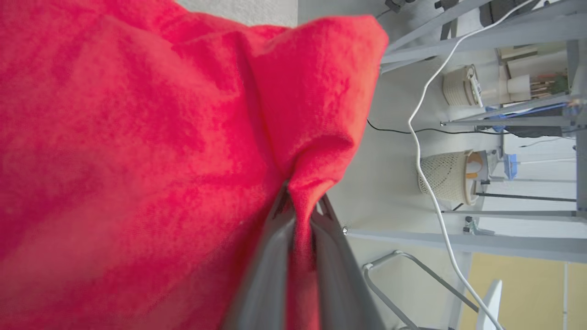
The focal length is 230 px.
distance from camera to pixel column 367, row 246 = 113 centimeters
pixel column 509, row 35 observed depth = 50 centimeters
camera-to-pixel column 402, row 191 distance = 131 centimeters
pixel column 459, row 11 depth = 62 centimeters
